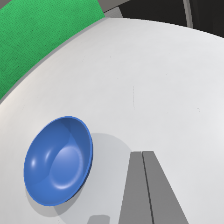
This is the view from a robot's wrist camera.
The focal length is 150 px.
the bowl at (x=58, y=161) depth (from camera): 238 mm.
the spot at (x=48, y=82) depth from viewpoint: 464 mm.
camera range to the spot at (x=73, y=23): 685 mm.
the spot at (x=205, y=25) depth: 945 mm.
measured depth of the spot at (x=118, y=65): 341 mm.
